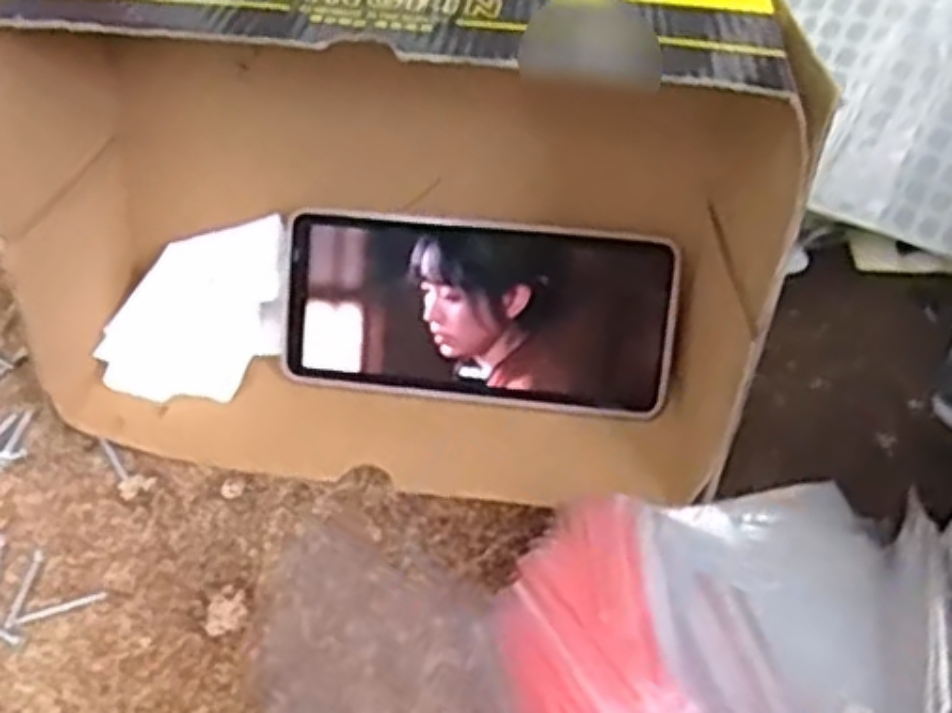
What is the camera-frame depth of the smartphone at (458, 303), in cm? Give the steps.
Edges: (286, 295), (675, 329)
Physical size across the view ≈ 16.6 cm
Apparent size = √((675 − 286)² + (329 − 295)²) = 390 px
Focal length ≈ 1090 px
Depth = focal length × physical size ÷ apparent size = 1090 × 16.6 ÷ 390 = 46.4 cm
